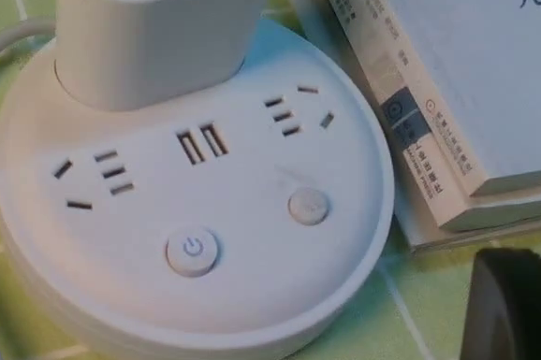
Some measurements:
Input: Measure the width of the button near (x=191, y=249) from the image. (in centimetres) Answer in a sentence.
Output: The real width of the button near (x=191, y=249) is roughly 1.5 centimetres.
Input: Give me the range from the camera to the button near (x=191, y=249). (in centimetres) Answer in a sentence.
Output: The distance between the camera and the button near (x=191, y=249) comes out to 25.1 centimetres.
